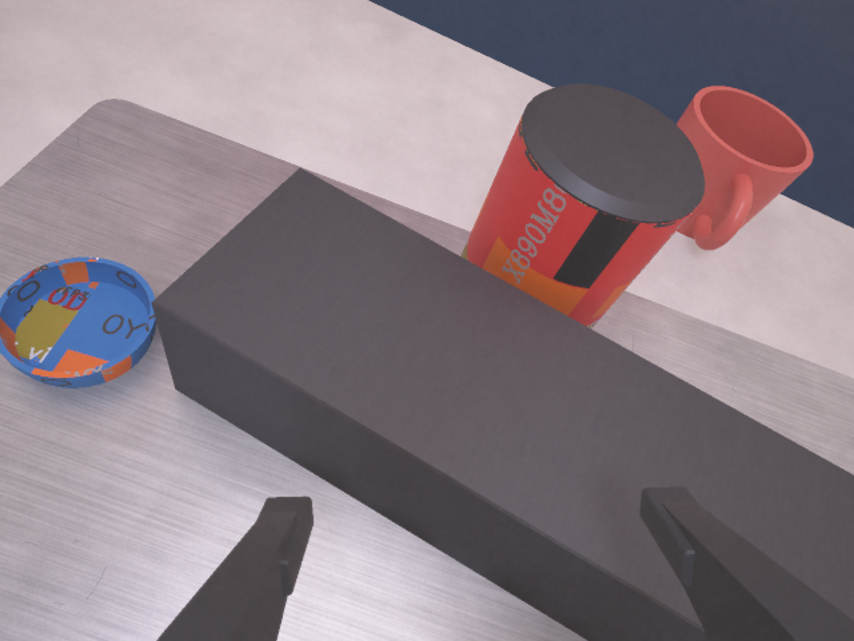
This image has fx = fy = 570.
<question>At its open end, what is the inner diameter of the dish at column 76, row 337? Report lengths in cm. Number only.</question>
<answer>5.3</answer>
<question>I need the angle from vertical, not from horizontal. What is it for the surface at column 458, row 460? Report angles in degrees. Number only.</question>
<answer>90</answer>
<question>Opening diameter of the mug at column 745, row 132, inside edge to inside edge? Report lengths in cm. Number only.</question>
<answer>6.8</answer>
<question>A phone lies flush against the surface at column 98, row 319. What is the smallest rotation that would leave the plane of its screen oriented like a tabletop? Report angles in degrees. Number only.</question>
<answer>0</answer>
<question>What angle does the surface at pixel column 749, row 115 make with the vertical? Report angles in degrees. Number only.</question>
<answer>2</answer>
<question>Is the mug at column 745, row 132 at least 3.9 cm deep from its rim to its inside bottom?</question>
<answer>yes</answer>
